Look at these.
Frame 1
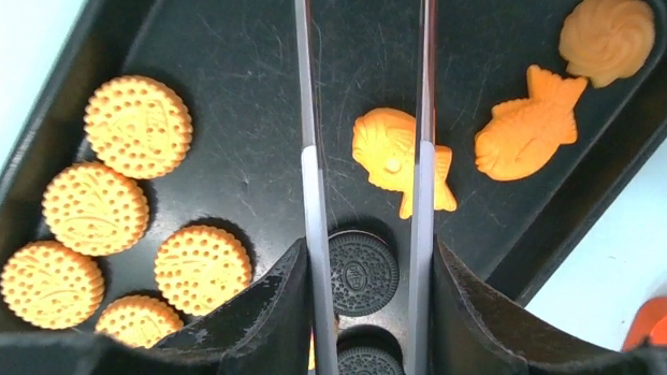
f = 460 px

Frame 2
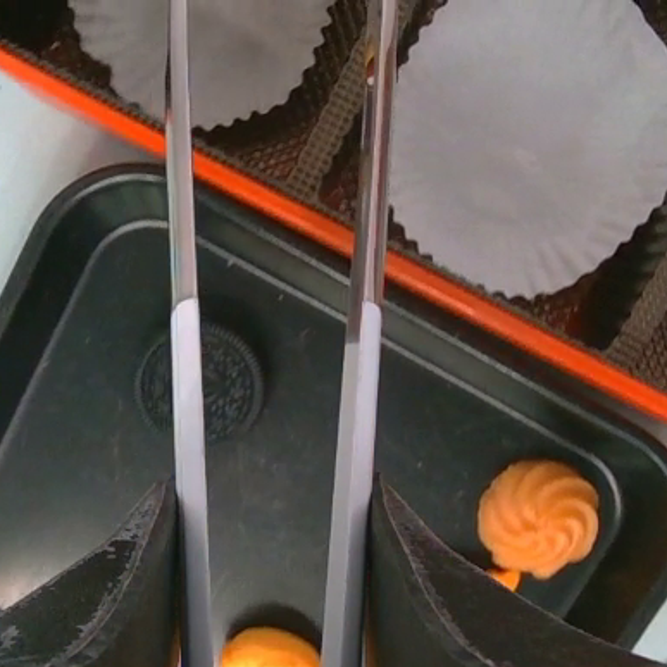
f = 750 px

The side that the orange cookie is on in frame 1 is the left.
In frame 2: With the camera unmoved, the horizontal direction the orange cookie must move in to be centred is left.
